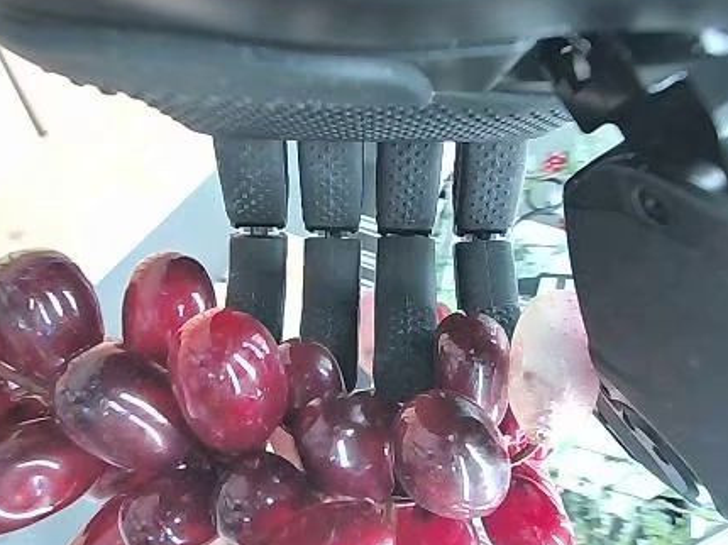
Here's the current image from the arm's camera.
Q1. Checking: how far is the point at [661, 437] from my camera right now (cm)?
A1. ~7.8 cm

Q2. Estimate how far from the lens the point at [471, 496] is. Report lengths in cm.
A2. ~7.7 cm

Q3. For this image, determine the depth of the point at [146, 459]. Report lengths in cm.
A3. ~8.2 cm

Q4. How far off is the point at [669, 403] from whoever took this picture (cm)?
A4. ~7.2 cm

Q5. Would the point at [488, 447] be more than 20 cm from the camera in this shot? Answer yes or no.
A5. No

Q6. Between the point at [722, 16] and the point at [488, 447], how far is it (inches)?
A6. ~2.4 in

